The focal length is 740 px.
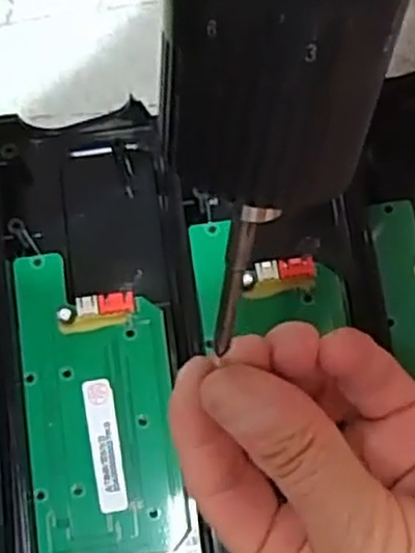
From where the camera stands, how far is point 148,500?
0.259 meters

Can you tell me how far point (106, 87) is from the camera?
1.088 feet

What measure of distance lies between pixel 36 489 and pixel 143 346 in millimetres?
66

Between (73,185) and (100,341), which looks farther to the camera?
(73,185)

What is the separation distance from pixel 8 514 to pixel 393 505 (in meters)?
0.162

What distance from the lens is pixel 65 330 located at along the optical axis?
0.280m

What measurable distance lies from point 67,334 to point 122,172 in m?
0.074

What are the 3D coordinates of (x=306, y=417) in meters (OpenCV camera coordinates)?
(0.022, 0.031, 0.157)

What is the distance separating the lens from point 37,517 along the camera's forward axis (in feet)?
0.848

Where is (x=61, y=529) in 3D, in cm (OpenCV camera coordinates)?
(-5.3, 9.1, 25.6)

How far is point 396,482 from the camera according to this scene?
189 mm

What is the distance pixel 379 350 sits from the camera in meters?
0.192

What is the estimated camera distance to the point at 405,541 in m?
0.151

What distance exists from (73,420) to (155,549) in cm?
5.7

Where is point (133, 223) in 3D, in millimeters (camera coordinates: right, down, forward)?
(-30, -19, 310)

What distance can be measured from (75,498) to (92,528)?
0.042ft

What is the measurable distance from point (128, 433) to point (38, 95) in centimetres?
14.9

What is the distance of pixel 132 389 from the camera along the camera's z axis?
0.900ft

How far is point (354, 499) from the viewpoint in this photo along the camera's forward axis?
155 millimetres
